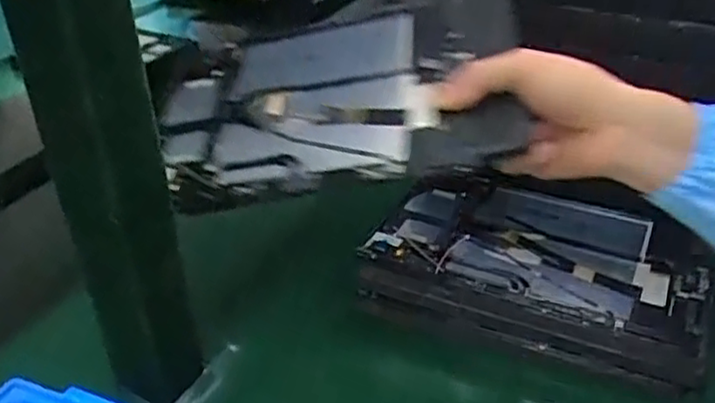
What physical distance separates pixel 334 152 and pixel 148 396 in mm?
196

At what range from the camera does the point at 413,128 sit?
44.3cm

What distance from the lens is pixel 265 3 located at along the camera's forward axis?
135.0cm

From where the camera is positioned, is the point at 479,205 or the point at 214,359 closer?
the point at 214,359

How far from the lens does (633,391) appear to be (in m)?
0.448

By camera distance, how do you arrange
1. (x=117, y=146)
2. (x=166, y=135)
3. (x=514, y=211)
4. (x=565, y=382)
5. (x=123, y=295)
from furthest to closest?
1. (x=514, y=211)
2. (x=166, y=135)
3. (x=565, y=382)
4. (x=123, y=295)
5. (x=117, y=146)

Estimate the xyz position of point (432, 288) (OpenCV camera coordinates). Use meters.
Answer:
(0.054, 0.063, 0.500)

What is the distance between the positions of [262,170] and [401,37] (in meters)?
0.136

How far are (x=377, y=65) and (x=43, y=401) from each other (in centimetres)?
29.0

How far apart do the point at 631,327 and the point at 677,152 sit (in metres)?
0.117

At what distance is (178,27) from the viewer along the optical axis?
53.24 inches

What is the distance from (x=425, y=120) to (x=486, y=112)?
40mm

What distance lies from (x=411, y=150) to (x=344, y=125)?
0.054 m

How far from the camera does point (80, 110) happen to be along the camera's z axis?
34.6cm

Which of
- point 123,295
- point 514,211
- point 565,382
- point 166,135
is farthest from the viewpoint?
point 514,211

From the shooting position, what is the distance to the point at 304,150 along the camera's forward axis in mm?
467

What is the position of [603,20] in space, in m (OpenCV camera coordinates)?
(0.180, -0.132, 0.497)

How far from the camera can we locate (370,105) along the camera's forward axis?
47.3cm

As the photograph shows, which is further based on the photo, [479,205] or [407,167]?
[479,205]

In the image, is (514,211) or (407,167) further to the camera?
(514,211)

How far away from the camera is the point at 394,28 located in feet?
1.629

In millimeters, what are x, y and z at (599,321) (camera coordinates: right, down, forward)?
(159, 79, 453)

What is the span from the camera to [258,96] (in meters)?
0.507
